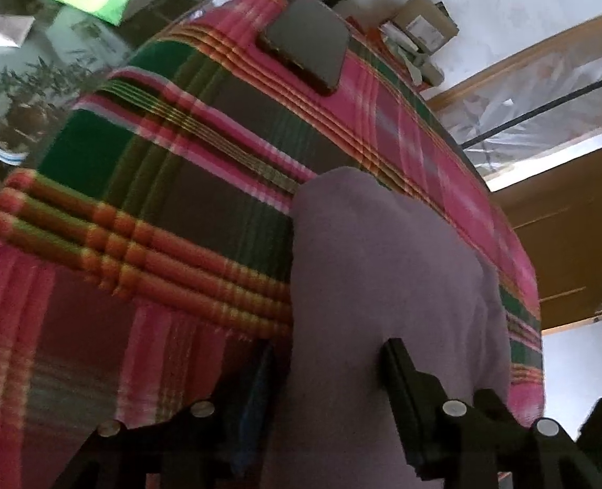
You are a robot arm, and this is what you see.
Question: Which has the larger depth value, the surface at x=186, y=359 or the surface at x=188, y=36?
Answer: the surface at x=188, y=36

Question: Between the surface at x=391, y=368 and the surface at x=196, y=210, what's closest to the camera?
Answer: the surface at x=391, y=368

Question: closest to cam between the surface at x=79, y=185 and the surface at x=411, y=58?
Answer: the surface at x=79, y=185

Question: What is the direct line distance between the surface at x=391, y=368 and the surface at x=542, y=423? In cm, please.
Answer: 5.5 cm

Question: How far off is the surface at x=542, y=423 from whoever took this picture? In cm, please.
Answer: 5.7 cm

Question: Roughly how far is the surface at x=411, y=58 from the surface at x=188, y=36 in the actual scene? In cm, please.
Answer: 99.2 cm

